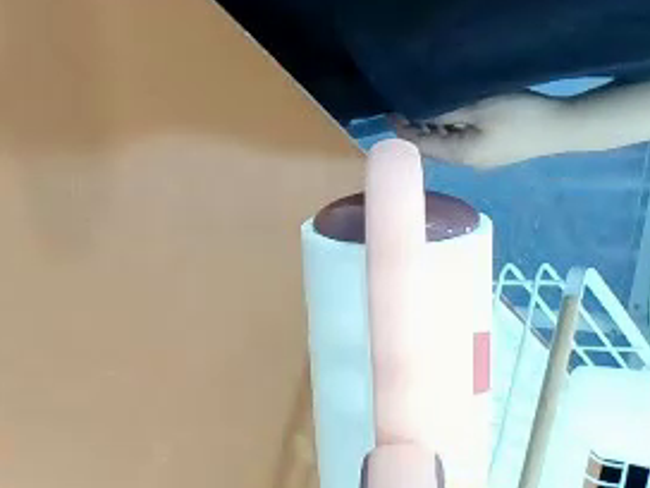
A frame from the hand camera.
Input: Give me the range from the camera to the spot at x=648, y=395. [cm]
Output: Its depth is about 83.3cm.
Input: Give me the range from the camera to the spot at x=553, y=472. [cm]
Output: Its depth is about 89.5cm.
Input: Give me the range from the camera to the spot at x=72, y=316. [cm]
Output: Its depth is about 43.1cm.
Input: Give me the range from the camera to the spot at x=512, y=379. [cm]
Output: Its depth is about 81.8cm.
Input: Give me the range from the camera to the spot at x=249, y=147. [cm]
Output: Its depth is about 53.4cm.
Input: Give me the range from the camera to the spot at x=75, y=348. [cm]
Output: Its depth is about 43.2cm.
